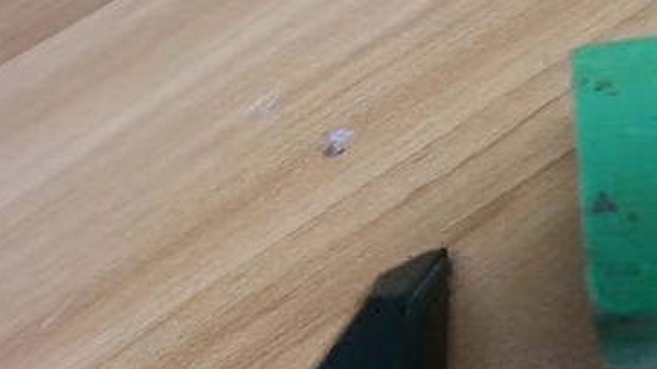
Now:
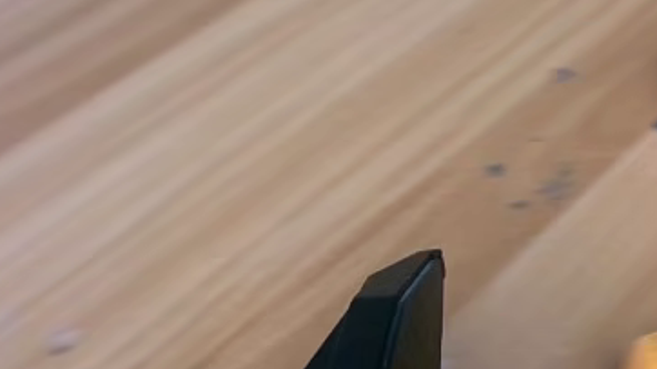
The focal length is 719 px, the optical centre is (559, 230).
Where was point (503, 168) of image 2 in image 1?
out of view
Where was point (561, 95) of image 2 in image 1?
out of view
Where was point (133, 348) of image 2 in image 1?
[421, 163]
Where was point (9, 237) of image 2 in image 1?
[279, 4]
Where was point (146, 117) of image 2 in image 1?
out of view
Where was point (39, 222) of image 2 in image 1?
out of view
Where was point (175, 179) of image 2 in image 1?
out of view
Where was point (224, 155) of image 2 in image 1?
out of view
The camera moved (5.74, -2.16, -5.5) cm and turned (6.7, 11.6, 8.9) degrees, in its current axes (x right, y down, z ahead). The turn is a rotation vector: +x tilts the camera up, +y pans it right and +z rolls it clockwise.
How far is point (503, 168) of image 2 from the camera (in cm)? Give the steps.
Match in image 1: out of view, so can't triangulate
Depth by eye ≈ 21.8 cm
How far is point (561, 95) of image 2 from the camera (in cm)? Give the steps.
Match in image 1: out of view, so can't triangulate
Depth by eye ≈ 23.1 cm
